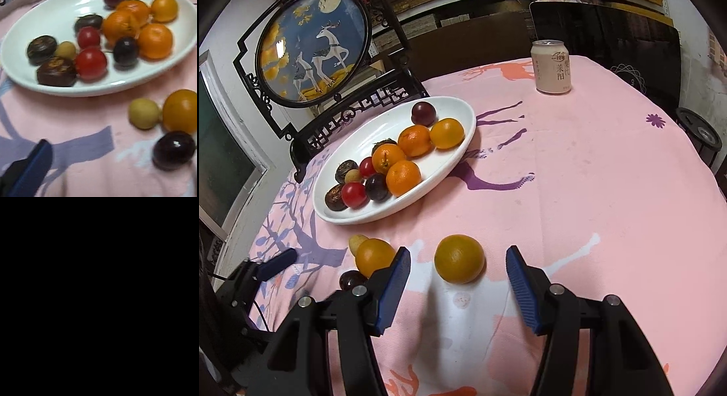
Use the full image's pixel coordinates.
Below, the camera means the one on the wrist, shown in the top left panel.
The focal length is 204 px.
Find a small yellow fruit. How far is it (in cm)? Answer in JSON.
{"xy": [144, 114], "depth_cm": 15.3}
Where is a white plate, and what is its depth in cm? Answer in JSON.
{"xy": [18, 66], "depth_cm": 20.9}
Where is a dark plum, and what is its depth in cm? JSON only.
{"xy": [174, 150], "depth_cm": 12.8}
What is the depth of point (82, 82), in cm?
19.8
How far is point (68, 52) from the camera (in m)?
0.21
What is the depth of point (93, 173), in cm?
14.2
